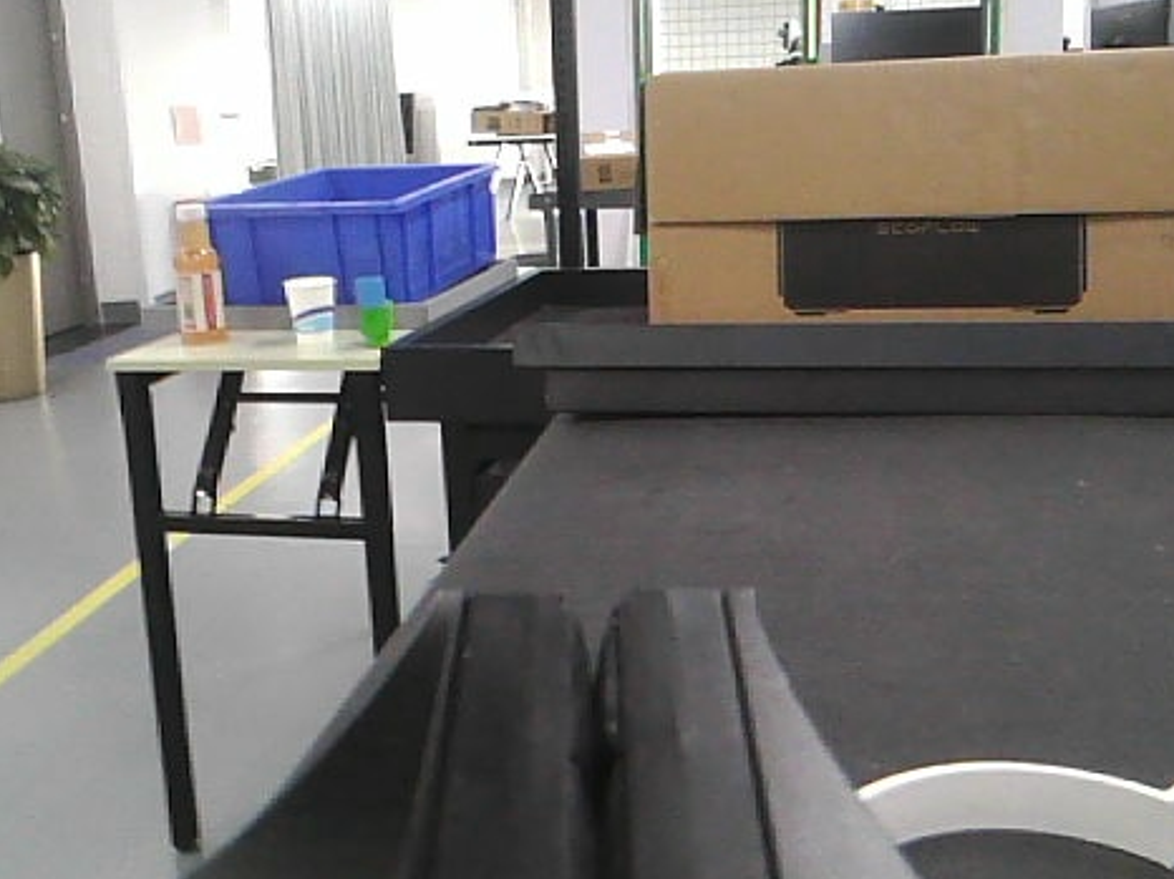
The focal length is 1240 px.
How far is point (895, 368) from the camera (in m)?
1.094
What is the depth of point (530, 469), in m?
1.014
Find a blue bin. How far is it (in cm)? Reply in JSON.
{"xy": [411, 225], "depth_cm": 201.0}
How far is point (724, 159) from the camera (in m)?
1.120
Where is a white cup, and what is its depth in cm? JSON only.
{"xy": [311, 293], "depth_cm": 188.9}
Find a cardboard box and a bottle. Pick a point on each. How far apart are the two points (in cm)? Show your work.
Cardboard box: pixel (966, 187), depth ≈ 108.5 cm
Bottle: pixel (200, 280), depth ≈ 184.2 cm
Gap in the image plane ≈ 89.4 cm
Depth gap = 184.2 - 108.5 = 75.7 cm
Distance = √(gap in the image plane² + depth gap²) = √(89.4² + 75.7²) = 117.1 cm
